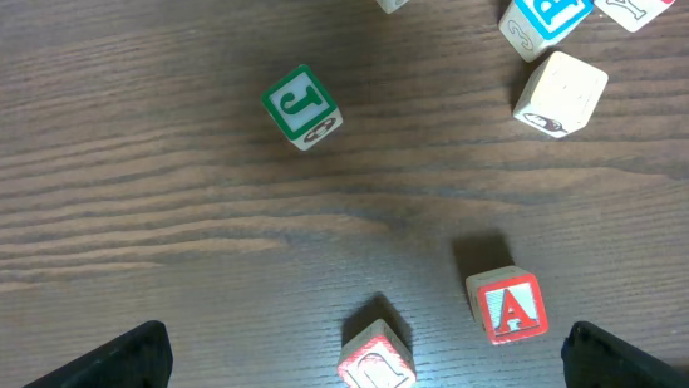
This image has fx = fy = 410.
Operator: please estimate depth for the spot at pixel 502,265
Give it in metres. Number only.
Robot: 0.226
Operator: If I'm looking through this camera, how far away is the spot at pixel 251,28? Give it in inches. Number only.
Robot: 9.8
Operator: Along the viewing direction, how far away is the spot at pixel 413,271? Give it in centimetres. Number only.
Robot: 23.1
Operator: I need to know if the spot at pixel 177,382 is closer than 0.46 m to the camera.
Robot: yes
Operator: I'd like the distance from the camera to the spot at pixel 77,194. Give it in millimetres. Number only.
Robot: 254
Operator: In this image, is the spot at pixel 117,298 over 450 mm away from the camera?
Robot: no
